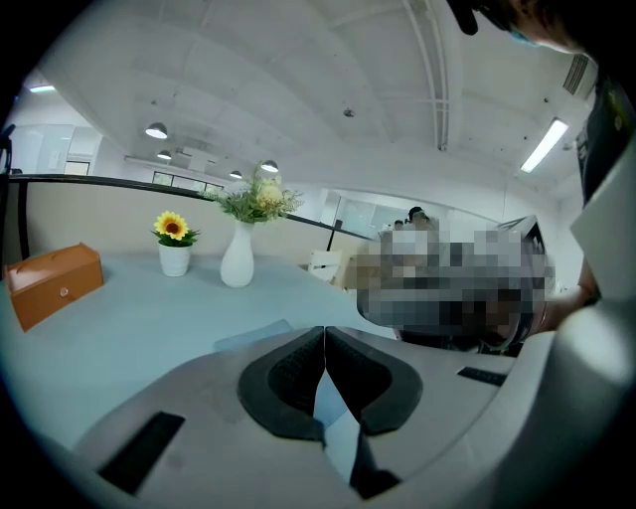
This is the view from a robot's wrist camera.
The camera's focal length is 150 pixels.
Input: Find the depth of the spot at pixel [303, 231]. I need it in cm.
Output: 102.7cm.
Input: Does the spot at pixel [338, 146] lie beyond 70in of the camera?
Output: Yes.
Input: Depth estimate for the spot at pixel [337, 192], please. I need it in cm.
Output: 486.7cm.
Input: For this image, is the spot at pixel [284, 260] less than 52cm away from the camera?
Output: No.
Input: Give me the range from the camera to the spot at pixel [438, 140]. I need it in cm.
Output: 217.7cm.
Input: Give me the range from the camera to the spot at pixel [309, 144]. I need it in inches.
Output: 160.3in.
